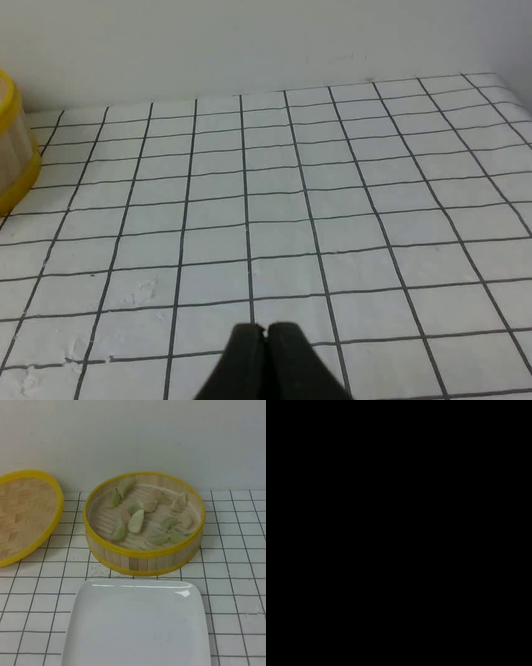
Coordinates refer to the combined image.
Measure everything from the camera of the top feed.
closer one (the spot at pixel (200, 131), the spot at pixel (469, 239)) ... the spot at pixel (469, 239)
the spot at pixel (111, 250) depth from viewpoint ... 39.7 centimeters
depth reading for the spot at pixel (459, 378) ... 29.0 centimeters
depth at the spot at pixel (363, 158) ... 48.3 centimeters
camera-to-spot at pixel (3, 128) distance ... 44.0 centimeters
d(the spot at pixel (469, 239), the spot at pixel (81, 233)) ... 27.7 centimeters
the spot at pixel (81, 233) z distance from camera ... 41.7 centimeters
